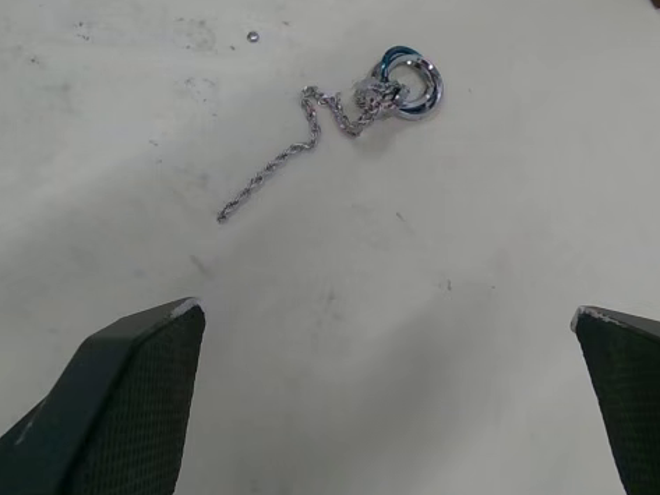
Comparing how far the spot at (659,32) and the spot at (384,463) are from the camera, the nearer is the spot at (384,463).
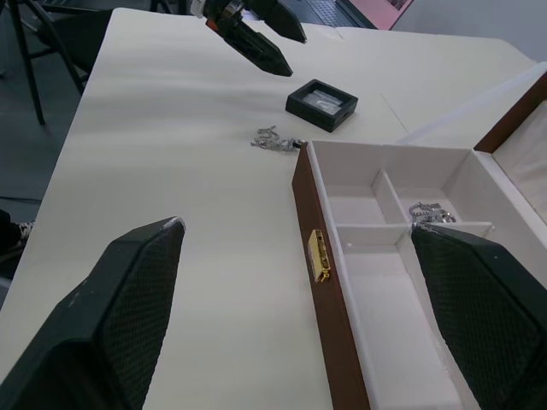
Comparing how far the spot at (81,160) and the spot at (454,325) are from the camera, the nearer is the spot at (454,325).
